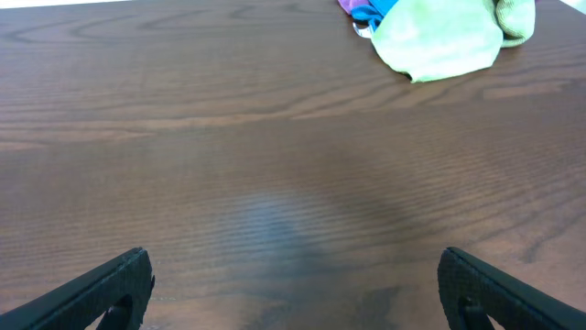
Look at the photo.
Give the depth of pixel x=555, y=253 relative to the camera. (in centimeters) 21.9 cm
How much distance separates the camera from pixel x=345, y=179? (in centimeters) 26.5 cm
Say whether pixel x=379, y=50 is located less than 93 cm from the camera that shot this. yes
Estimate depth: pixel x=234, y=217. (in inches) 9.5 in
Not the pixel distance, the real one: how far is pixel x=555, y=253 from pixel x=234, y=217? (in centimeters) 24.5 cm
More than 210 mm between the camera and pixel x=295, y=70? yes
